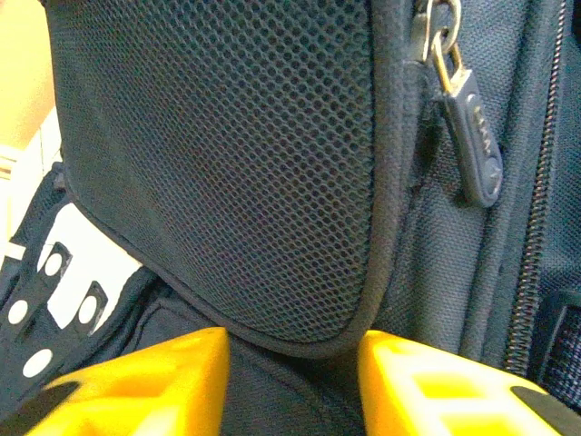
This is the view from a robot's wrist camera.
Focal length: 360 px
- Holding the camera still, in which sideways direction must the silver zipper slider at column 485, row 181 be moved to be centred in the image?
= left
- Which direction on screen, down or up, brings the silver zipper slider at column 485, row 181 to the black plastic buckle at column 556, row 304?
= down
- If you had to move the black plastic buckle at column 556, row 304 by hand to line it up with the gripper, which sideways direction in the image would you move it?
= left
